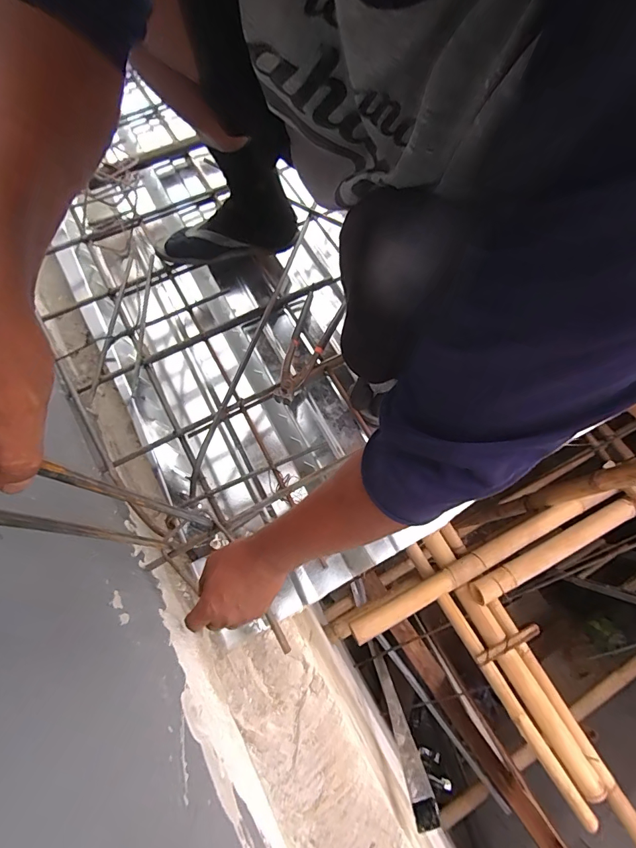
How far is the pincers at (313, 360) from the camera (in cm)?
64.3
